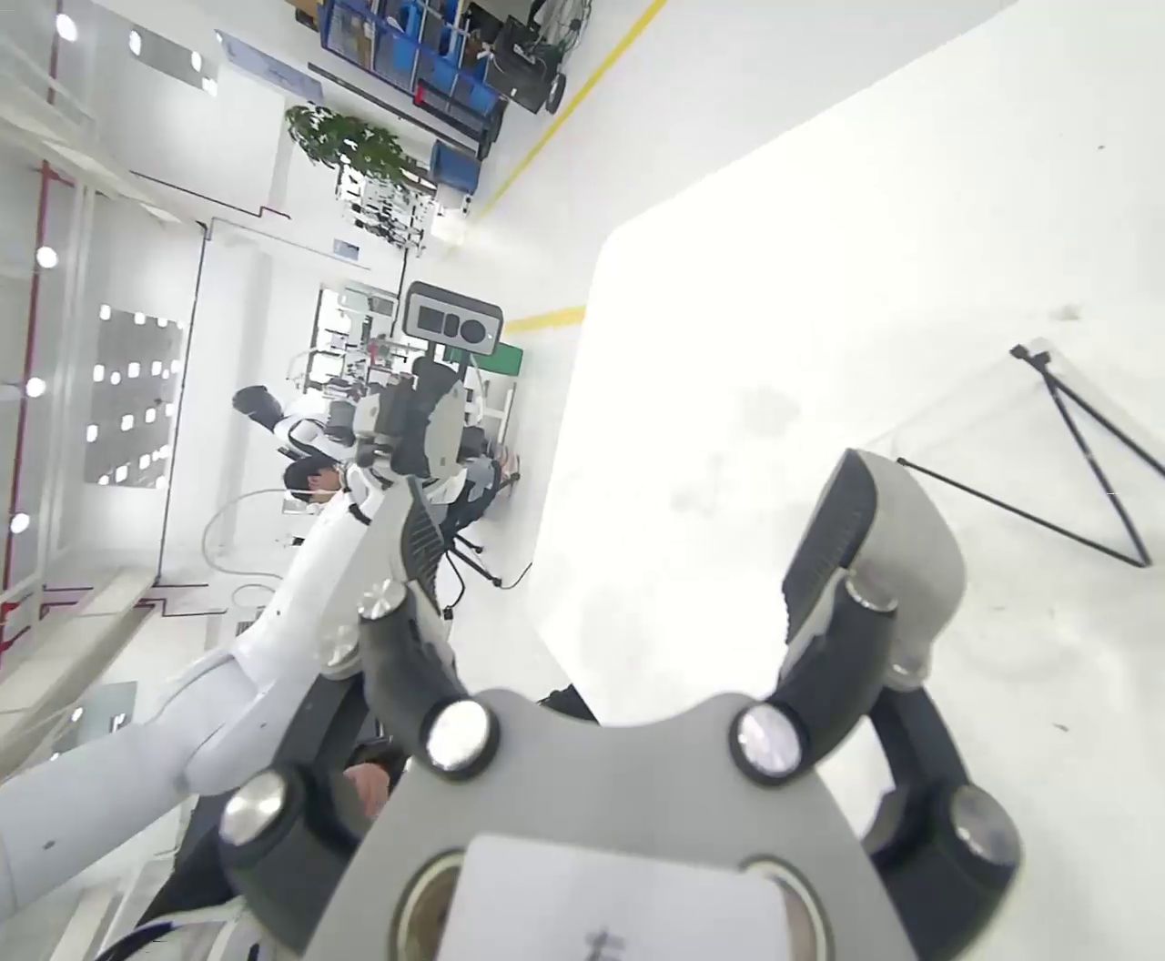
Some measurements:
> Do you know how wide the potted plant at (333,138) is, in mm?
around 551 millimetres
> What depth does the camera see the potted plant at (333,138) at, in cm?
around 431.0 centimetres
